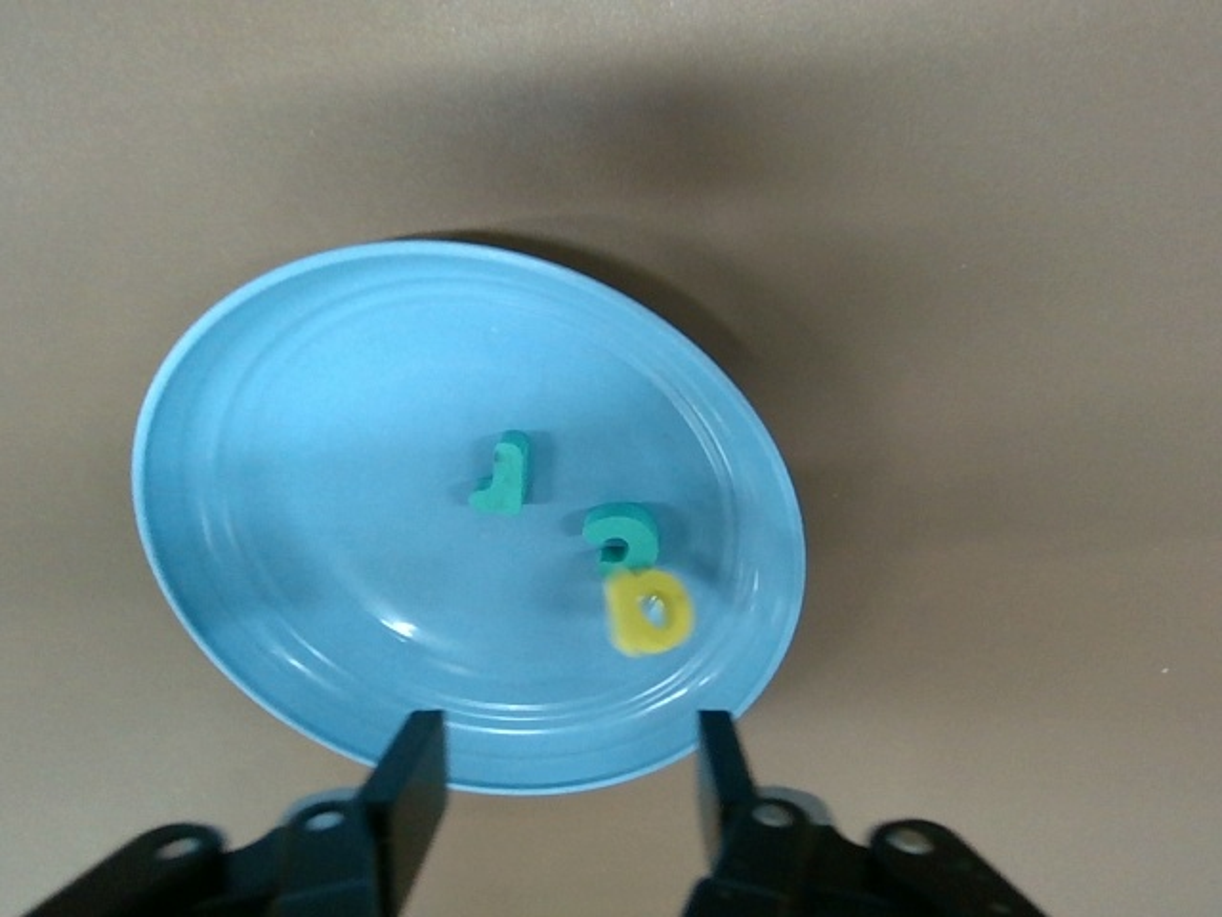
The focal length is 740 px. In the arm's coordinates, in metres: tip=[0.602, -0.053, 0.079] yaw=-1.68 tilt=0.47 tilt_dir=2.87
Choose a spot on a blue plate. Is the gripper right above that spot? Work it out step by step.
Blue plate: at (319, 428)
Where the gripper would land: (601, 546)
Error right in the picture ≈ -0.084 m
Error up in the picture ≈ 0.035 m
Picture right, in the arm's axes = (cos(yaw), sin(yaw)) = (cos(-1.68), sin(-1.68)) = (-0.109, -0.994)
Picture up, in the arm's axes = (-sin(yaw), cos(yaw)) = (0.994, -0.109)
Move = error right · picture right + error up · picture up = -0.084 · (-0.109, -0.994) + 0.035 · (0.994, -0.109) = (0.044, 0.080) m
Goal = tip + move = (0.602, -0.053) + (0.044, 0.080) = (0.646, 0.027) m
Length of the move = √(0.044² + 0.080²) = 0.091 m
Lined up (within 0.02 m)? 0.091 ≥ 0.02, so no
